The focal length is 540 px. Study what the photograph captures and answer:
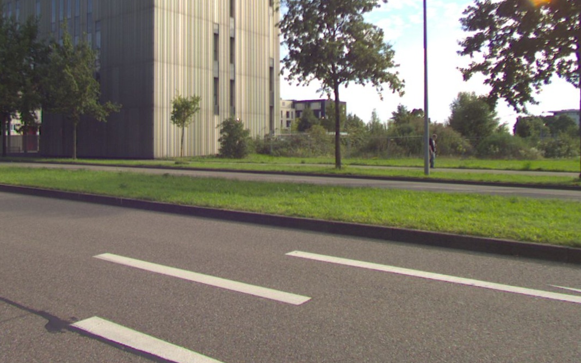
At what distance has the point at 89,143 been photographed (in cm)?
4631

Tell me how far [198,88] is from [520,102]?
29015 millimetres

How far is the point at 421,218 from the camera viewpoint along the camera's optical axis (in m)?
8.12

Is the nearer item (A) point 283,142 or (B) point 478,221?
(B) point 478,221

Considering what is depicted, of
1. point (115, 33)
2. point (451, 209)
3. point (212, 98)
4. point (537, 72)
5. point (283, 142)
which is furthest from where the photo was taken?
point (283, 142)

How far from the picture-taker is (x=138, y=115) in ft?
140

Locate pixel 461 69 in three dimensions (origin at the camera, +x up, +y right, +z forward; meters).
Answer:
(4.52, 7.00, 23.31)

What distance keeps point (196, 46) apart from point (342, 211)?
3970 cm

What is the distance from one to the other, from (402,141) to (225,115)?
16.9 m

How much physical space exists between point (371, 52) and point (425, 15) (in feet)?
8.68

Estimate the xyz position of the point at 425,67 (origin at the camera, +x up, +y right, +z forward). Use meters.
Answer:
(4.60, 5.49, 23.08)

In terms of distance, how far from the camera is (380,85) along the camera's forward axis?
75.9 ft

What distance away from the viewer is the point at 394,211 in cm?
879

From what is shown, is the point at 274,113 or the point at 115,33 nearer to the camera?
the point at 115,33

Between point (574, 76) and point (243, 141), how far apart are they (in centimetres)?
2587

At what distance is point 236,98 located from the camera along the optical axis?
50.4m

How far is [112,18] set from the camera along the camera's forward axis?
43907mm

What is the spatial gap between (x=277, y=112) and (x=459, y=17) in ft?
115

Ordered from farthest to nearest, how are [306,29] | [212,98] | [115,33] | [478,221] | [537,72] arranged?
[212,98] → [115,33] → [306,29] → [537,72] → [478,221]

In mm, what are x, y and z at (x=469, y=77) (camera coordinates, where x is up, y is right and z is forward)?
(4192, 7231, 23090)

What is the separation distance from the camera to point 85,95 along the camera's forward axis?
115 feet

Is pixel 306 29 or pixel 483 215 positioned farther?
pixel 306 29

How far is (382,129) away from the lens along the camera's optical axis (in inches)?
2512
